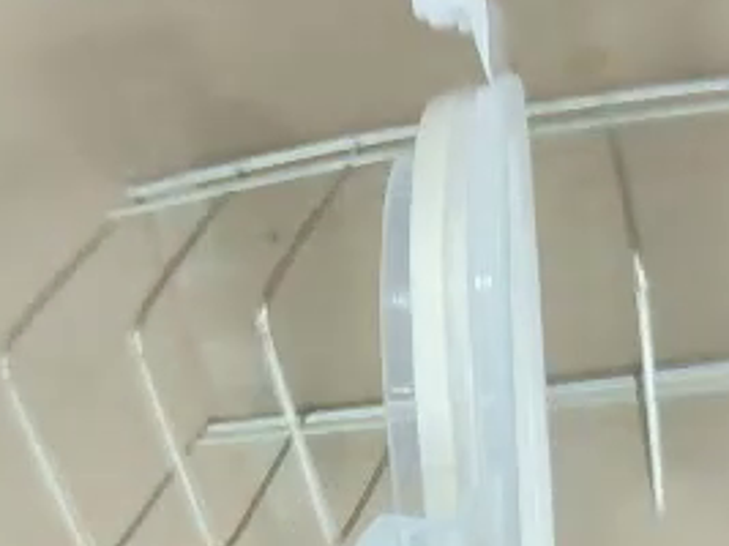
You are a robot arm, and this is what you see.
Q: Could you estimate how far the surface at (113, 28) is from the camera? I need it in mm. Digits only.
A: 294
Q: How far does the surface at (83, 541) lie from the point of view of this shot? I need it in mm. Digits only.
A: 375
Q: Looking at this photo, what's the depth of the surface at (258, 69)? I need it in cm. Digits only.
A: 29.1
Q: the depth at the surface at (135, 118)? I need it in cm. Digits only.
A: 30.5
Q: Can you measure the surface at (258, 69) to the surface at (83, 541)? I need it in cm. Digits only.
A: 20.1
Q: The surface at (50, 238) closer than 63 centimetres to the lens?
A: yes
